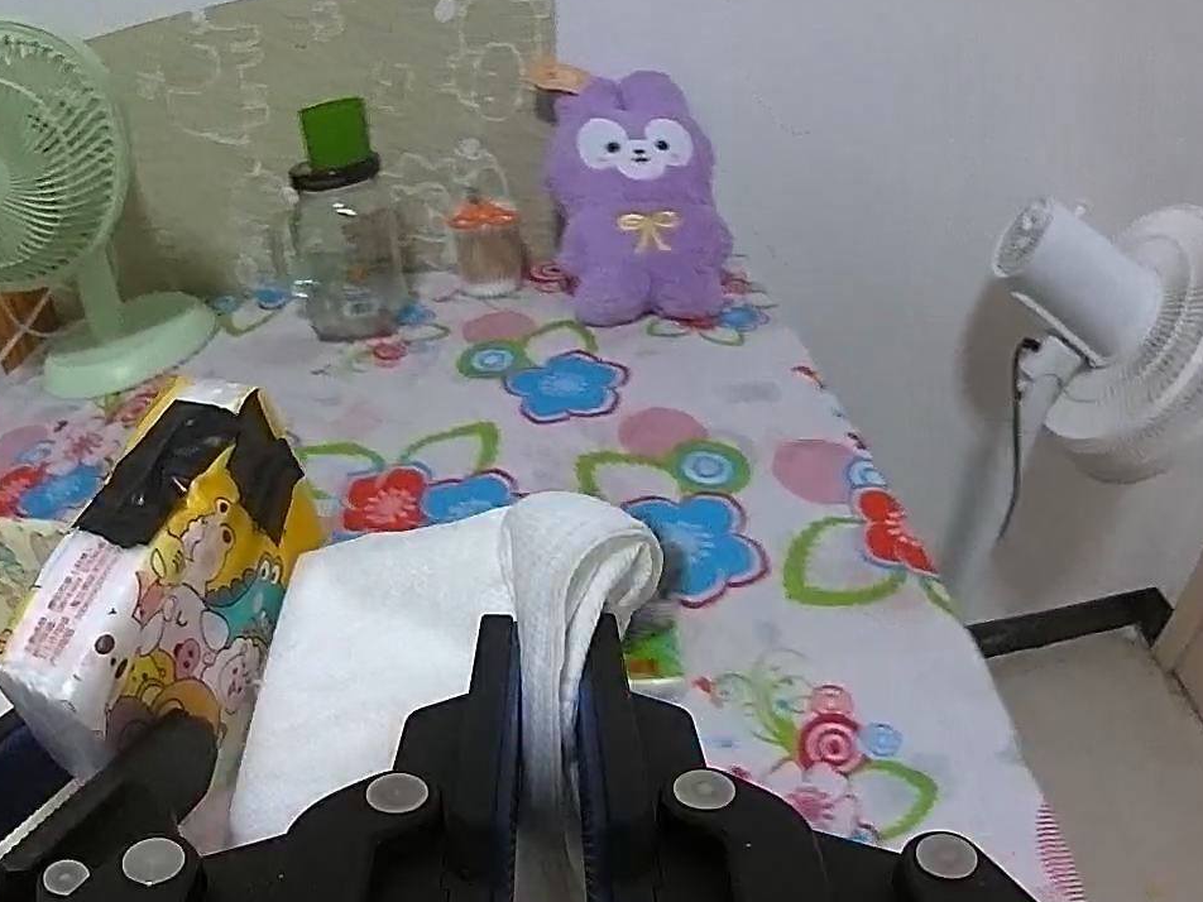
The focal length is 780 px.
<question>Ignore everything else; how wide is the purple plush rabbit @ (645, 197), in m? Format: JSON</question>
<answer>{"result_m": 0.126}</answer>
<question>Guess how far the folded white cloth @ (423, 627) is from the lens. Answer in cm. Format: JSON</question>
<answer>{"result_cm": 12.9}</answer>
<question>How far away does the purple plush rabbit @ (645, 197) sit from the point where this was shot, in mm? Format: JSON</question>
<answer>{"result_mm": 567}</answer>
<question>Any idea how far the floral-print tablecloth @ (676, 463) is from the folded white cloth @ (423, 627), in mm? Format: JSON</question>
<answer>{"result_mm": 327}</answer>
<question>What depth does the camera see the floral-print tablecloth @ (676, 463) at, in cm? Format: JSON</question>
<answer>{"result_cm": 44.2}</answer>
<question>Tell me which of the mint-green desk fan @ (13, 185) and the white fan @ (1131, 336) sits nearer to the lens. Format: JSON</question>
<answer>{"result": "mint-green desk fan"}</answer>
